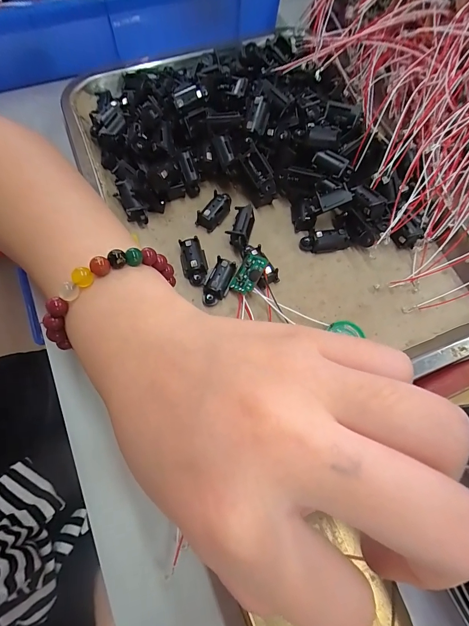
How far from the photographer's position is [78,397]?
0.692 ft

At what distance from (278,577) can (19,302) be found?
4.210 feet

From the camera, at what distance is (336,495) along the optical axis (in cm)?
7.0

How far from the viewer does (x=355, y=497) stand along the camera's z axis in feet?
0.224

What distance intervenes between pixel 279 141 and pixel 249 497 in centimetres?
24.9

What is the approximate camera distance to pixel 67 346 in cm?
14.8

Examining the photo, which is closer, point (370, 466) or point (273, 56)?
point (370, 466)

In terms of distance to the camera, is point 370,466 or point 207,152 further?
point 207,152

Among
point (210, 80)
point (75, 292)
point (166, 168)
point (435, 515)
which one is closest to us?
point (435, 515)

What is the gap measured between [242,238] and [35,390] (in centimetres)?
29.5

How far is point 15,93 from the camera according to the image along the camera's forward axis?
1.026 feet

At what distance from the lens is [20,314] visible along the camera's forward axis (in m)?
1.119

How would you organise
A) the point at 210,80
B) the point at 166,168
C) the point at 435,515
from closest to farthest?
1. the point at 435,515
2. the point at 166,168
3. the point at 210,80

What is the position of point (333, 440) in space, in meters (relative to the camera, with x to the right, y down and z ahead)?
(0.022, 0.029, 0.073)

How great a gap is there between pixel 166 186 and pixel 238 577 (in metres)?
0.233

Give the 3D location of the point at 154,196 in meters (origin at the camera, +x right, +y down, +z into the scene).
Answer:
(-0.060, -0.088, 0.246)

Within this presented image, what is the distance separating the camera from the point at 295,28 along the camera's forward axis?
1.025 feet

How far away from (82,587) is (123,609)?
0.614ft

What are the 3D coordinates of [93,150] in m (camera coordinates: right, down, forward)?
(-0.114, -0.132, 0.262)

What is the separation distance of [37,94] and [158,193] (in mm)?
195

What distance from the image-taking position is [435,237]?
0.807 feet

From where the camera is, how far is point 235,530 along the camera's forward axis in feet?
0.225
